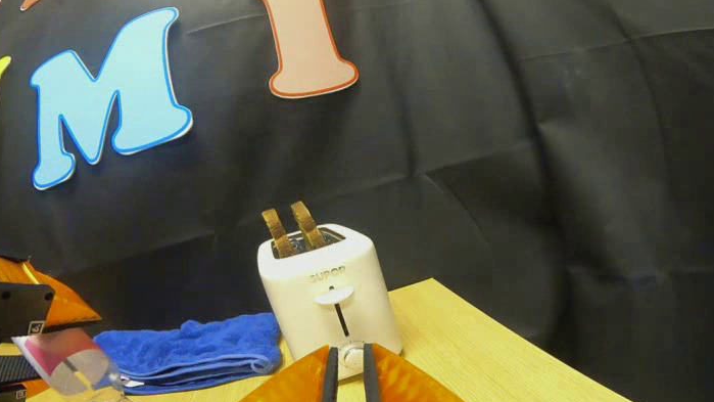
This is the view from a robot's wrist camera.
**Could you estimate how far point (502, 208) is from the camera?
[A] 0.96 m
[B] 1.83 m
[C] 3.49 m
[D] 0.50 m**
D

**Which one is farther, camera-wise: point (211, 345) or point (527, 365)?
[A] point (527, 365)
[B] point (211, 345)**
B

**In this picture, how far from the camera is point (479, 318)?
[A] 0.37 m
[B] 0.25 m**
A

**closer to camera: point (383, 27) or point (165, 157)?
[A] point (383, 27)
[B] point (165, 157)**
B

